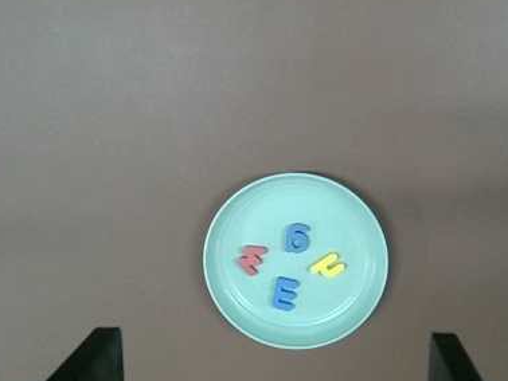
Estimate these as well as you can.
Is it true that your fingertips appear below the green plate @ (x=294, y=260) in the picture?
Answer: Yes.
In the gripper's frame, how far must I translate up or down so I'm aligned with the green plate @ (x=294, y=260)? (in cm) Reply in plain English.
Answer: The gripper's vertical error to the green plate @ (x=294, y=260), expressed in its own frame, is 8.6cm down.
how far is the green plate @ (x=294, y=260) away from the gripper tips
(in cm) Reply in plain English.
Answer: The fingertips are 42.1cm from the green plate @ (x=294, y=260).
